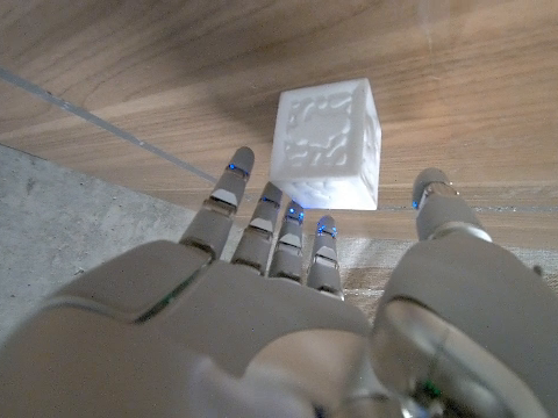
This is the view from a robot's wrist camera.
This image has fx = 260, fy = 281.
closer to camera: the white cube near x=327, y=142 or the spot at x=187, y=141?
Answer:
The white cube near x=327, y=142.
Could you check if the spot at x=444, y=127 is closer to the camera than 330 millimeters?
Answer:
Yes.
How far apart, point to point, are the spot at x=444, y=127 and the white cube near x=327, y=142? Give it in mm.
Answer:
Around 85 millimeters.
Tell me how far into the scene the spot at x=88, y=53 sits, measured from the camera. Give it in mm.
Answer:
Around 163 millimeters.
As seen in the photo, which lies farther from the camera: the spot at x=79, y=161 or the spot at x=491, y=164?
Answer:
The spot at x=79, y=161.
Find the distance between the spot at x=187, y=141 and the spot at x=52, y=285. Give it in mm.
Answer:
Around 328 millimeters.
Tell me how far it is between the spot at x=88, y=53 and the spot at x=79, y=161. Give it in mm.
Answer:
Around 264 millimeters.
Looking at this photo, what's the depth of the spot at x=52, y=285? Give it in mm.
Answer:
Around 415 millimeters.
